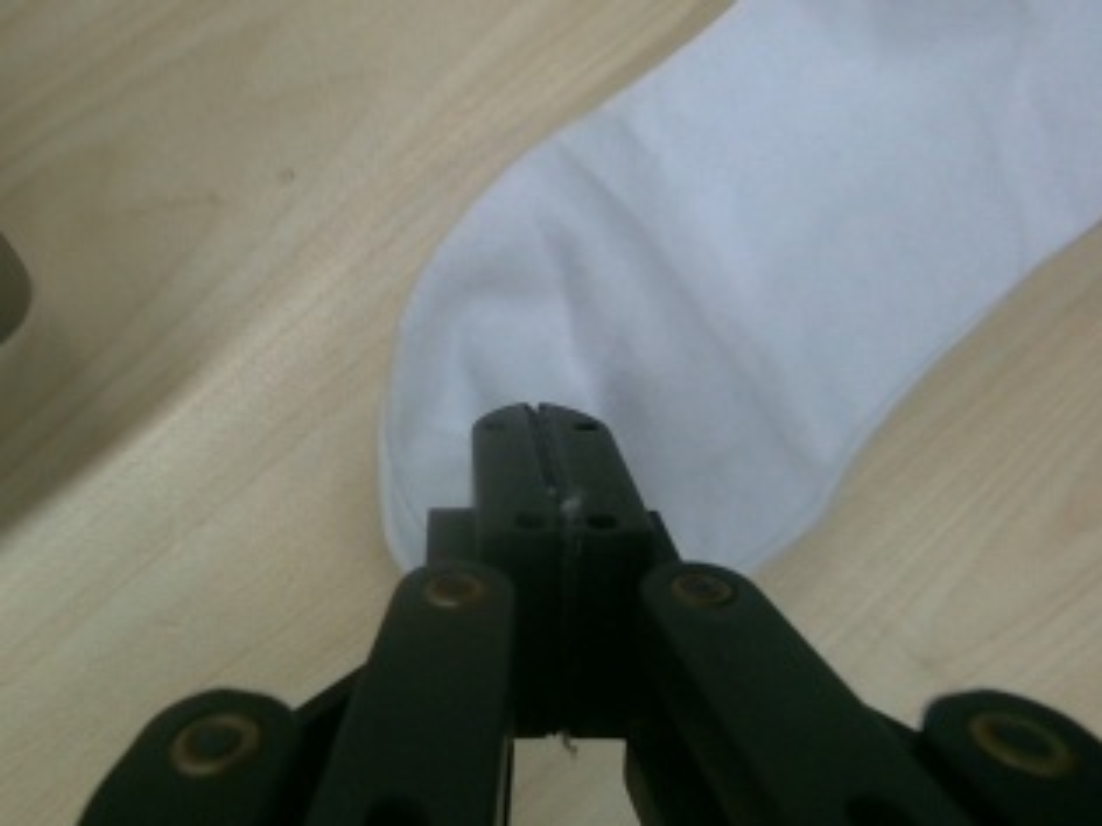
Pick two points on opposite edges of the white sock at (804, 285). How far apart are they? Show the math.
Actual size ≈ 8.7 cm
Edges: (622, 94), (905, 391)
Size in the image = sqrt((905 - 622)^2 + (391 - 94)^2) = 410 px
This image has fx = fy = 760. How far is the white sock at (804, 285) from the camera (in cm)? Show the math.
Distance from the camera = focal length * actual size / size in the image = 760 * 8.7 / 410 = 16.1 cm
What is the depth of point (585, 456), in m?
0.10
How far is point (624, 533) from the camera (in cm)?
8.0
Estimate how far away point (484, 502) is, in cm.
8.6
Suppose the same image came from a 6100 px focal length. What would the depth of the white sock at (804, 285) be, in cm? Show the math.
Distance from the camera = focal length * actual size / size in the image = 6100 * 8.7 / 410 = 129.4 cm
